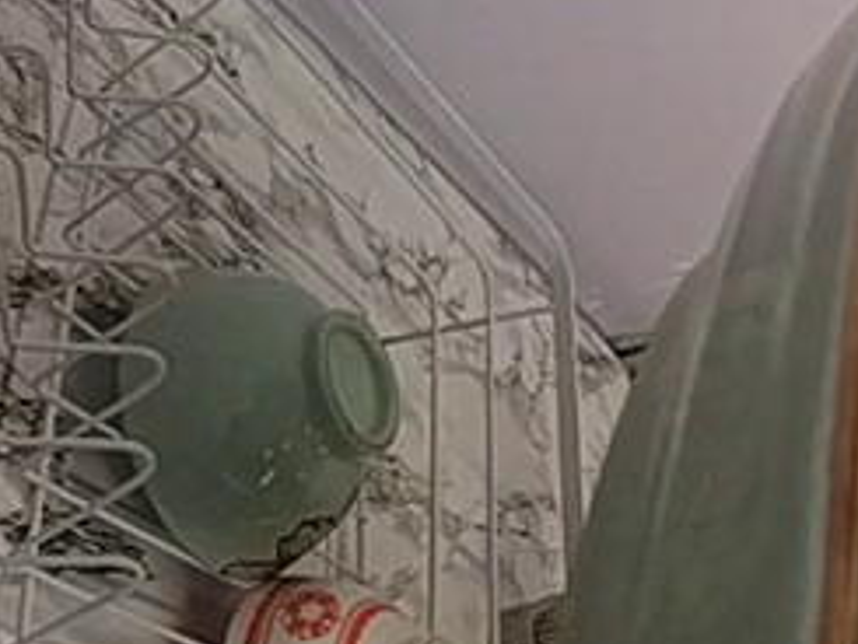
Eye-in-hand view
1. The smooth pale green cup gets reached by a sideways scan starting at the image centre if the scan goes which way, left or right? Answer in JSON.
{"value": "left"}
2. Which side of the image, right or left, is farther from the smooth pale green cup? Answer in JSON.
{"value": "right"}
